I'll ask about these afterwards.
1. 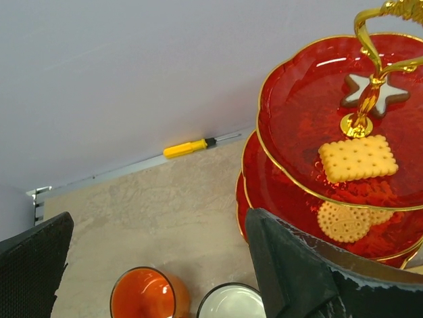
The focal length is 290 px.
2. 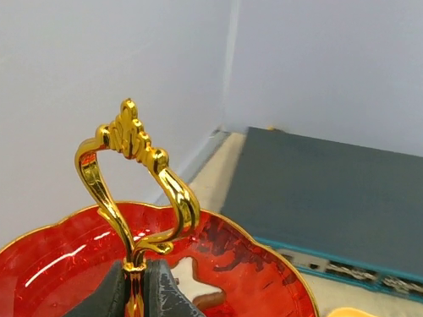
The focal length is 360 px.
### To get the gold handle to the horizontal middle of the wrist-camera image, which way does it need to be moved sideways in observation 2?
right

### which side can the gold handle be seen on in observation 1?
right

